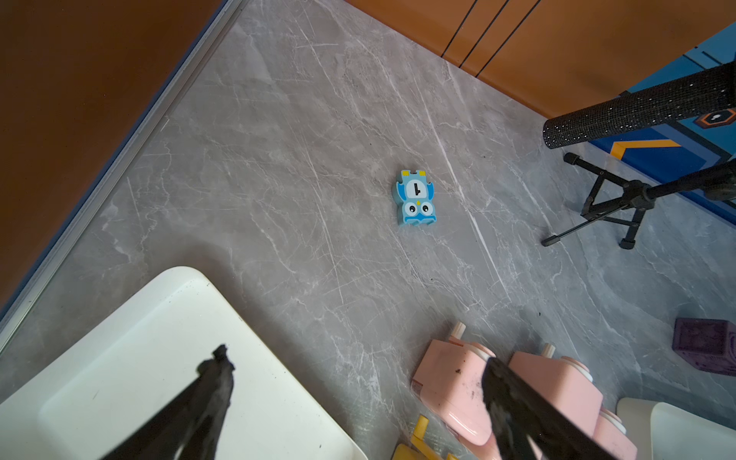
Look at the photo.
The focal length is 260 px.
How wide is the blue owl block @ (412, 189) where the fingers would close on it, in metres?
0.05 m

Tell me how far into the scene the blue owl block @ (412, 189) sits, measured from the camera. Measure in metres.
0.34 m

